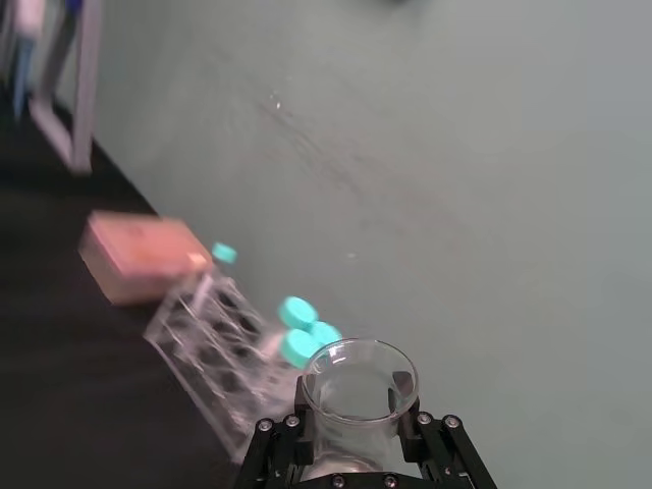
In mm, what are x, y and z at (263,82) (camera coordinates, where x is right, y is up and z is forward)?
(-132, 350, 856)

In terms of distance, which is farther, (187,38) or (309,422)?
(187,38)

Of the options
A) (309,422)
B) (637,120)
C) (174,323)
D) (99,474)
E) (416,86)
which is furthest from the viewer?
(416,86)

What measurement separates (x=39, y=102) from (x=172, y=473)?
539 millimetres

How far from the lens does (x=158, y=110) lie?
100.1 centimetres

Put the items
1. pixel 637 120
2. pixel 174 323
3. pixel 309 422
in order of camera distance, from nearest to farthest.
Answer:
pixel 309 422 → pixel 174 323 → pixel 637 120

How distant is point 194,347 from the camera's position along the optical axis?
1.334ft

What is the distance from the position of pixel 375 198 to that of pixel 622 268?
389 millimetres

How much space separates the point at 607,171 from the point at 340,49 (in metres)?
0.508

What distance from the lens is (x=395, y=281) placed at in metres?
0.708

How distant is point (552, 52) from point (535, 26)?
51 millimetres

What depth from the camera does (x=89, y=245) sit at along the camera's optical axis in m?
0.401

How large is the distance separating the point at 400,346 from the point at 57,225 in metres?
0.537

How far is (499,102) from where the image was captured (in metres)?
0.642

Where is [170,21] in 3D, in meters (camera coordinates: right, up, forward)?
(-0.386, 0.559, 0.994)

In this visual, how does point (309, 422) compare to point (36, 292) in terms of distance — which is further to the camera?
point (36, 292)

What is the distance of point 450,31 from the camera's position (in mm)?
675

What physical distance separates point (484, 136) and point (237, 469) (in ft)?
1.924

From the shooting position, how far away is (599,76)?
1.901ft

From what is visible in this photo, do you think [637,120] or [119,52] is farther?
[119,52]

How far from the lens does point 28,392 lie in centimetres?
29.9

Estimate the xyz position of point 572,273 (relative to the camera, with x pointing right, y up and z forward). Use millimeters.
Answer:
(365, -42, 589)

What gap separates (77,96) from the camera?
548 millimetres
